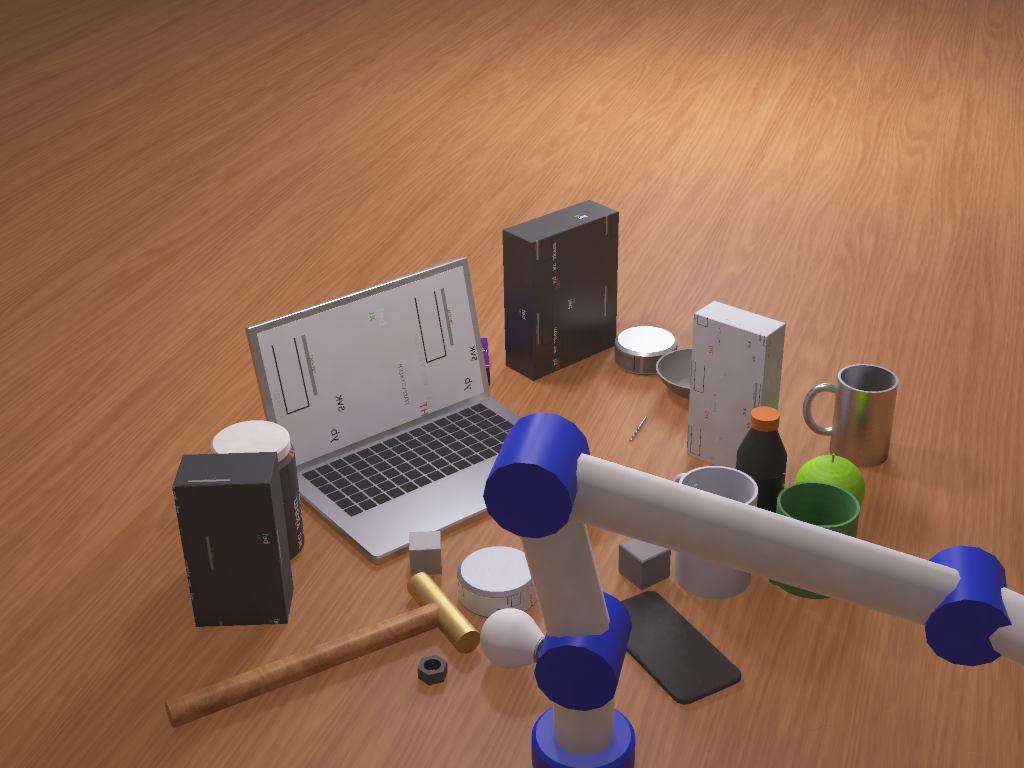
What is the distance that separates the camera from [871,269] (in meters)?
2.107

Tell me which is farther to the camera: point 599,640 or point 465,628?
point 465,628

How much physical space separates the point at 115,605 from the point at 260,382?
0.301 m

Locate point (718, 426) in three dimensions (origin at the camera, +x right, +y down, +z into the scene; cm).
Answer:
(24.4, 5.0, 160.2)

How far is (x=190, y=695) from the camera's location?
4.135ft

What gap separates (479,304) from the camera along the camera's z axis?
2025 mm

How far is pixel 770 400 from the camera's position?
156.4 centimetres

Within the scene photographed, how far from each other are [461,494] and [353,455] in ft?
0.521

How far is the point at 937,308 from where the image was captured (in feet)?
6.514

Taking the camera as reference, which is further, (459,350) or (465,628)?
(459,350)

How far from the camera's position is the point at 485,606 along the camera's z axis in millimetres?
1378

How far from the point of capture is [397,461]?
1628 millimetres

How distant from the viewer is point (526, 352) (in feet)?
5.932

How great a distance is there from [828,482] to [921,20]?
2.250m

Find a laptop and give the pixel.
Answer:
(386, 407)

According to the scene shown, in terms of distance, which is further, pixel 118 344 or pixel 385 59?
pixel 385 59

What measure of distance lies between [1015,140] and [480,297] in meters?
1.205

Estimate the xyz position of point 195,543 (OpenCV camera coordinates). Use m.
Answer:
(-0.311, 0.157, 1.334)
